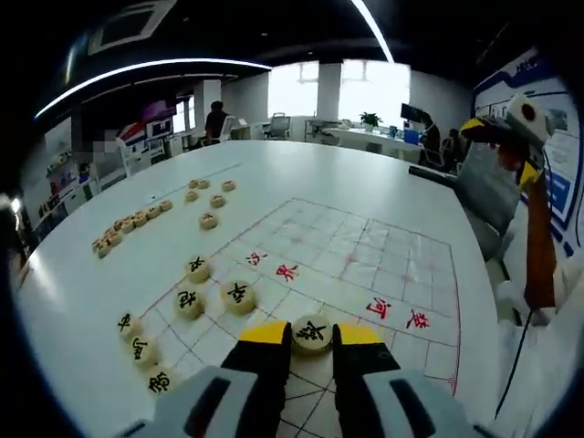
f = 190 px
[request] What's farther from the viewpoint: the potted plant @ (370, 119) or the spot at (358, 358)?
[reply] the potted plant @ (370, 119)
[request] What's farther from the viewpoint: the spot at (260, 78) or the large white table @ (301, 173)?
[reply] the spot at (260, 78)
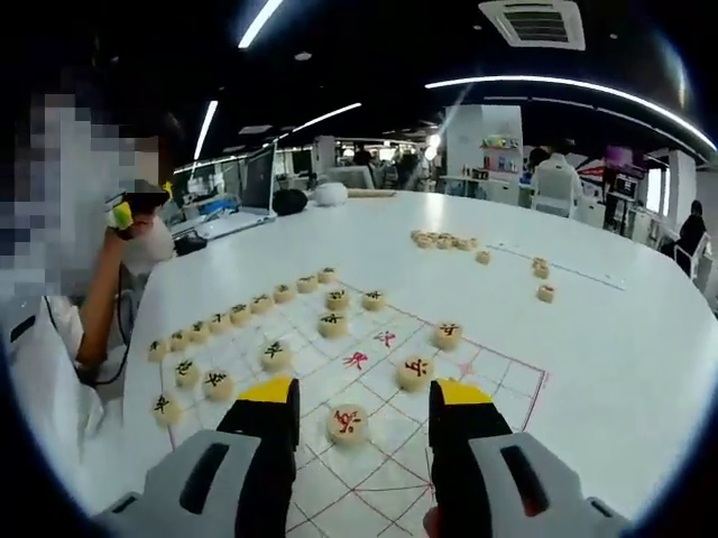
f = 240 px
[request] What's farther from the viewpoint: the spot at (346, 263) or the spot at (202, 350)?
[reply] the spot at (346, 263)
[request] What's farther from the viewpoint: the spot at (380, 437) or the spot at (338, 179)?
[reply] the spot at (338, 179)
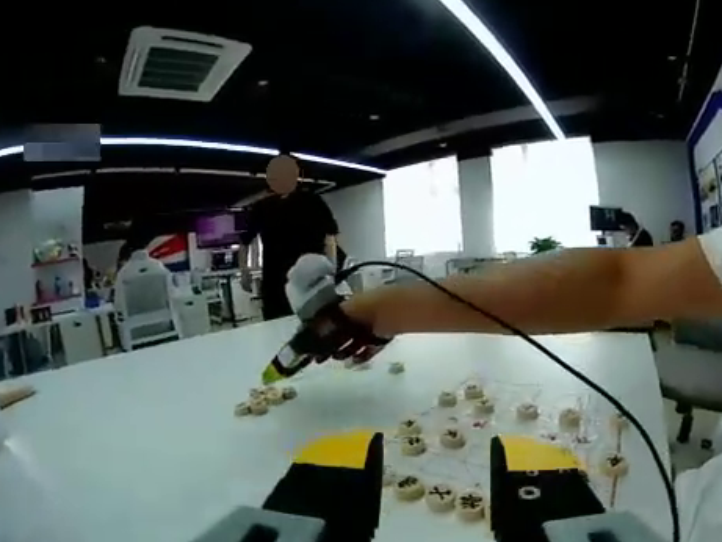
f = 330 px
[request] What's farther from the viewpoint: the spot at (487, 252) or the spot at (620, 209)?
[reply] the spot at (487, 252)
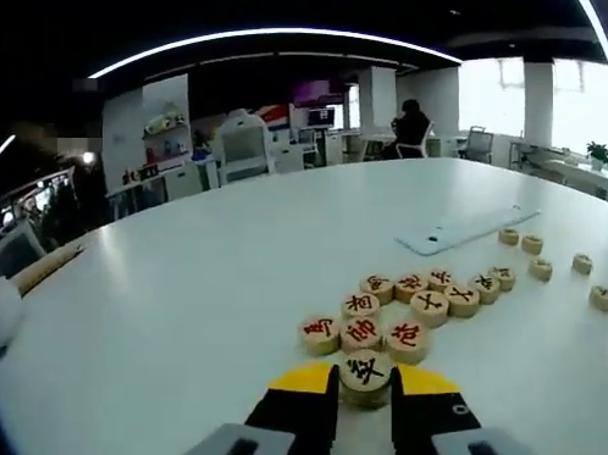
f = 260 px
[request] What's farther from the viewpoint: the spot at (486, 176) or the flat white strip @ (466, 229)?
[reply] the spot at (486, 176)
